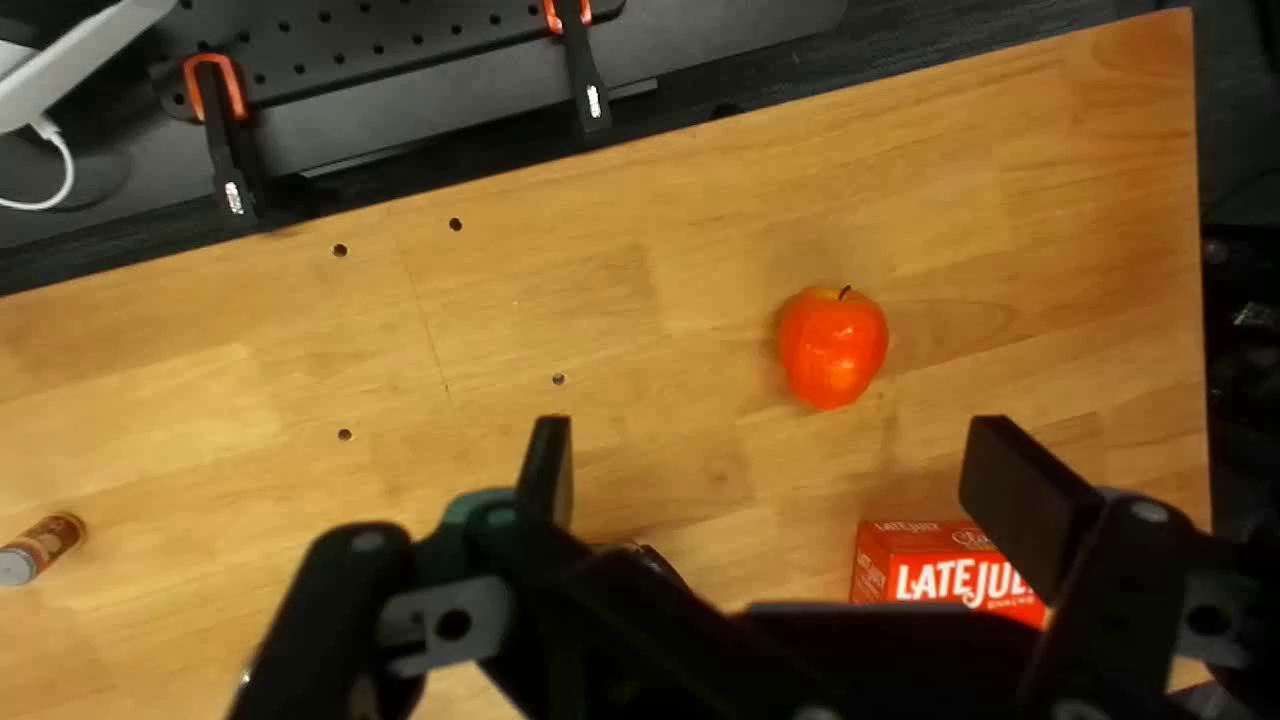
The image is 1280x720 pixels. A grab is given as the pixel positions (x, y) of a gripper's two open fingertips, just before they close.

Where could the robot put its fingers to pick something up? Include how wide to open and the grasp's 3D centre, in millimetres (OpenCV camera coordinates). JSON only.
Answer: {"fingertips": [[189, 145], [278, 135]], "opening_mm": 55, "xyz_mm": [-261, -143, 470]}

